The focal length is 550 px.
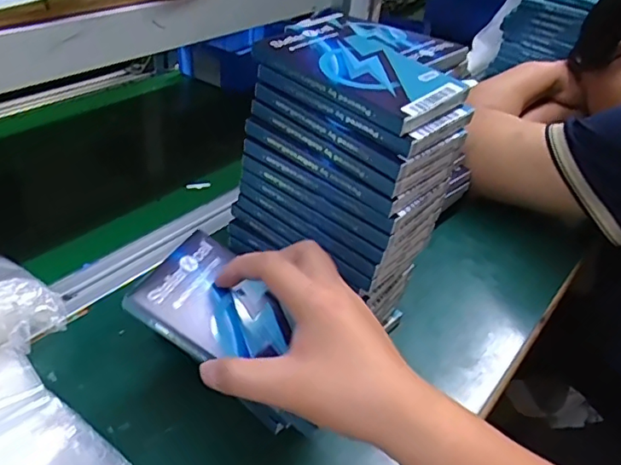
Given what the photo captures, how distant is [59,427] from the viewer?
358 mm

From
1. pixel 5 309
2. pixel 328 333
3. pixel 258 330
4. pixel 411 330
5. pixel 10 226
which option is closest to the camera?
pixel 328 333

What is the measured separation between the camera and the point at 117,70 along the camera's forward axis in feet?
2.713

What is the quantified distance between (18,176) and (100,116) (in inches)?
6.19

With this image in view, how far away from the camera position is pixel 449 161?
383 millimetres

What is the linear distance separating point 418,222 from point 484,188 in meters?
0.266

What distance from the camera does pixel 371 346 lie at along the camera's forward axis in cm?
29.5

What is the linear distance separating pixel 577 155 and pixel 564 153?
0.013 meters

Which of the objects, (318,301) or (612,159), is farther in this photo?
(612,159)

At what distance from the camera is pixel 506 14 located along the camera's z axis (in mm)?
955

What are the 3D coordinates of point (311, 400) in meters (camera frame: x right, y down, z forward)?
(0.001, 0.087, 0.283)

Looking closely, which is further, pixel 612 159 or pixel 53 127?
pixel 53 127

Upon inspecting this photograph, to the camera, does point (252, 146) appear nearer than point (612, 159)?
Yes

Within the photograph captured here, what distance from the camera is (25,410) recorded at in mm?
365

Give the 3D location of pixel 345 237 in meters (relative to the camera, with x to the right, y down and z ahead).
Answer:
(0.024, 0.003, 0.380)

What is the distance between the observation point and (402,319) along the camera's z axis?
0.484 meters

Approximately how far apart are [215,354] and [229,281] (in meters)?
0.046

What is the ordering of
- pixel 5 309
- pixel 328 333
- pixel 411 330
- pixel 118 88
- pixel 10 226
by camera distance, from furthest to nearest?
pixel 10 226 > pixel 118 88 > pixel 411 330 > pixel 5 309 > pixel 328 333

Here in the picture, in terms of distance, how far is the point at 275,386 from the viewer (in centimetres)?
28.6

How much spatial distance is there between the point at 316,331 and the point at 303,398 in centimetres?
3.5

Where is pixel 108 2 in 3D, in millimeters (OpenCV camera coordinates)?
(-145, -166, 396)

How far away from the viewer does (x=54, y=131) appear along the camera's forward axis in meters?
0.853

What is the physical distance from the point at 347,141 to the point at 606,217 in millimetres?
322
